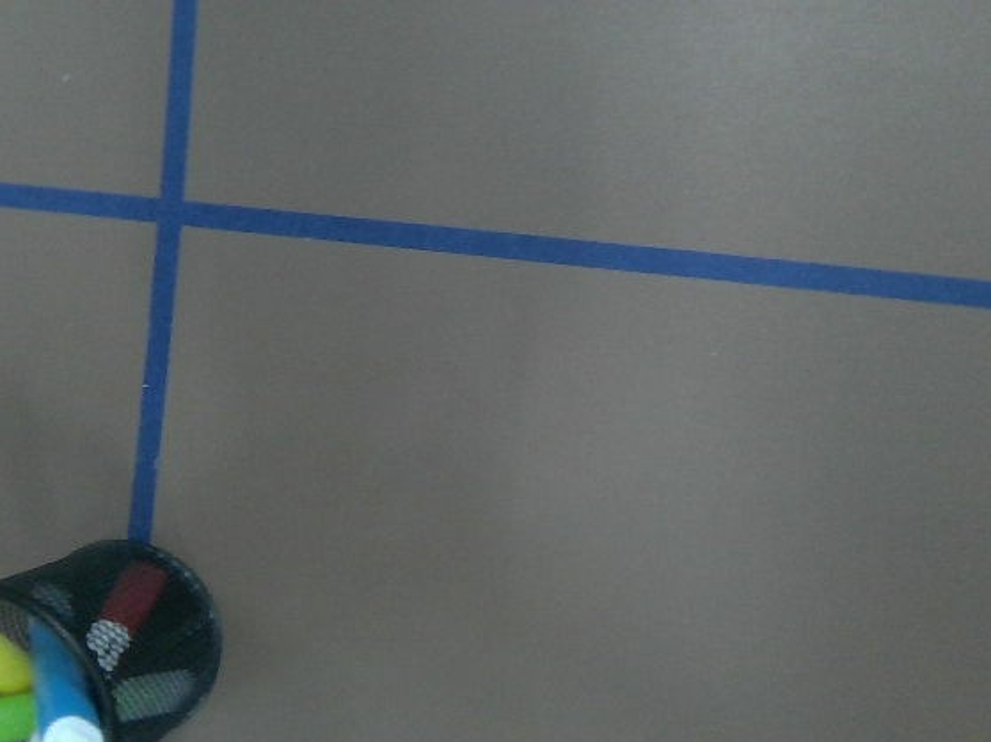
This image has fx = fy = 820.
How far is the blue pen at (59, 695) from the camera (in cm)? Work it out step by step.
True size ≈ 1.4 cm
Endpoints: (36, 698), (85, 692)
Apparent size = √((85 - 36)² + (698 - 692)²) = 49 px
Distance = focal length · true size / apparent size = 820 · 1.4 / 49 = 23.4 cm
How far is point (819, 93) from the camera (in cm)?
30.2
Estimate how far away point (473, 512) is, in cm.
32.2
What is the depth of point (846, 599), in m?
0.307
